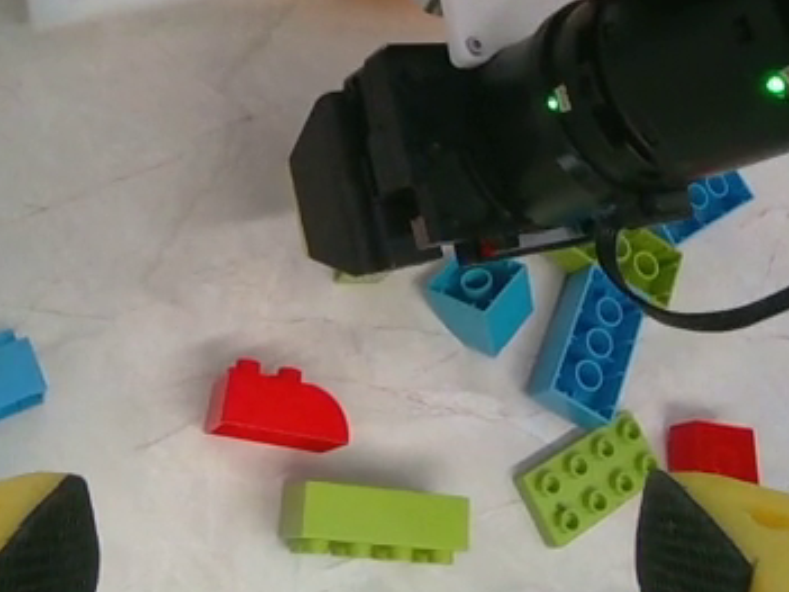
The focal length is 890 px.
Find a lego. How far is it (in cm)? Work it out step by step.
Location: (374, 518)
Edges: (282, 514), (470, 530)
Size in pixels = √((470 − 282)² + (530 − 514)²) = 189 px
Actual size ≈ 6.9 cm
Depth = focal length × actual size / size in pixels = 890 × 6.9 / 189 = 32.5 cm
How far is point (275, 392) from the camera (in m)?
0.317
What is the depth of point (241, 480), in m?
0.331
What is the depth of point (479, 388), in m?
0.379
